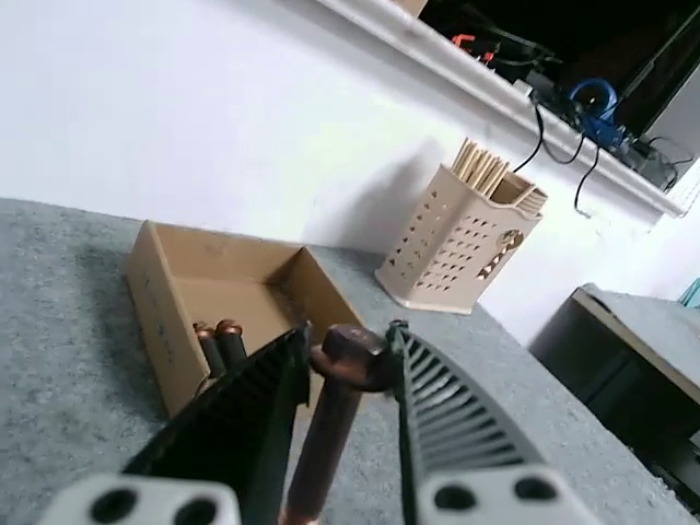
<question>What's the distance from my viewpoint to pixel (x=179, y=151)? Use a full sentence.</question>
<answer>The range from the camera to pixel (x=179, y=151) is 0.462 meters.</answer>
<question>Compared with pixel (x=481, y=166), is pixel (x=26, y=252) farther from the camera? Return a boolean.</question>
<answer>false</answer>
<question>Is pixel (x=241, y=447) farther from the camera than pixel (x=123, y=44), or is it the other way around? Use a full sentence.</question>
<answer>Measured from the camera, the farther of pixel (x=241, y=447) and pixel (x=123, y=44) is pixel (x=123, y=44).</answer>
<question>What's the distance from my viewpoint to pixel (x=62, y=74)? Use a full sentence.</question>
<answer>The camera's distance to pixel (x=62, y=74) comes out to 0.374 meters.</answer>
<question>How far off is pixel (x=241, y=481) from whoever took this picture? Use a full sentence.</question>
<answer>Pixel (x=241, y=481) is at a depth of 0.081 meters.</answer>
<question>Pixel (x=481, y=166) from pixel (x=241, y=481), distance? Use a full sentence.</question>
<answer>The Euclidean distance from pixel (x=481, y=166) to pixel (x=241, y=481) measures 0.585 meters.</answer>
